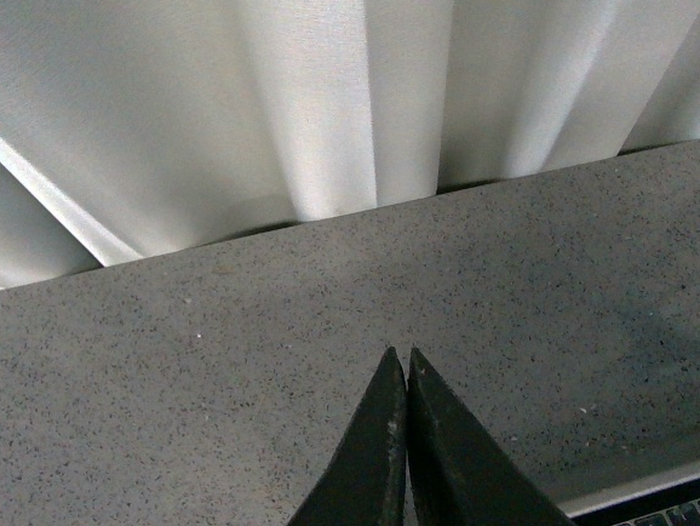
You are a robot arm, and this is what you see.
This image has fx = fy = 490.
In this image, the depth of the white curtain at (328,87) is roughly 26.6 cm.
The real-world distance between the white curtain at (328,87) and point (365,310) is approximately 15.9 cm.
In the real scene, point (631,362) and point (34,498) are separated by 39.4 cm, point to point.
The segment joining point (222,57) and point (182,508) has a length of 27.3 cm.
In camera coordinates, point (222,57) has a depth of 28.6 cm.
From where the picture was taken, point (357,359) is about 33.5 cm away.
